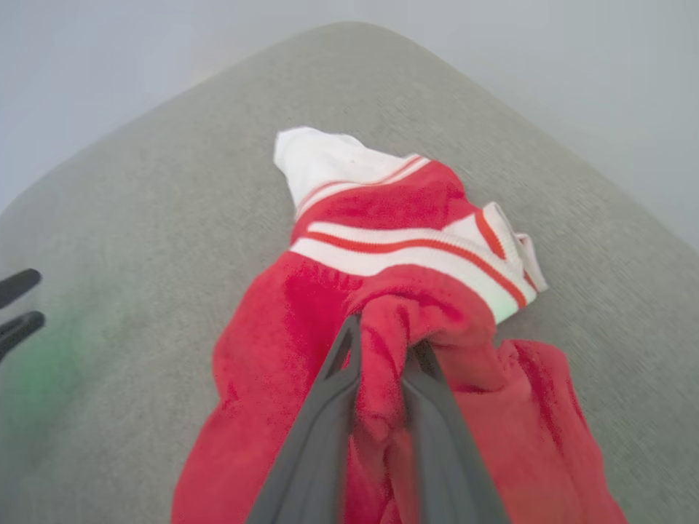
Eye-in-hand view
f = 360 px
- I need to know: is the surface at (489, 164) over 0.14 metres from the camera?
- Yes.
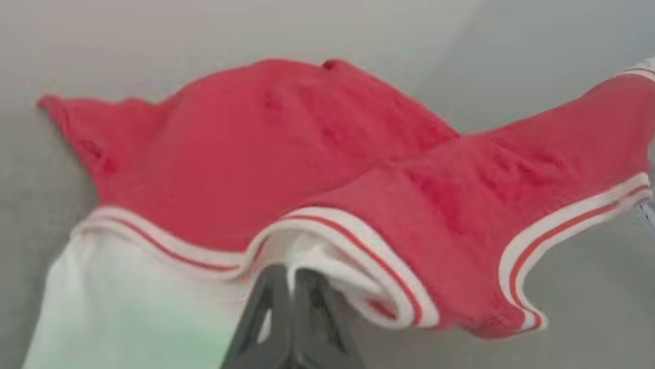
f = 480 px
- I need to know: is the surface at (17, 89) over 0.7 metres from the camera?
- No.
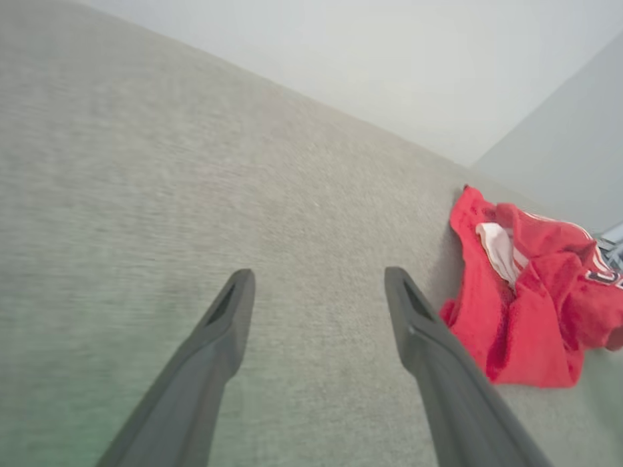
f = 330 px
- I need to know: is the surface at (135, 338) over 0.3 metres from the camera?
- No.
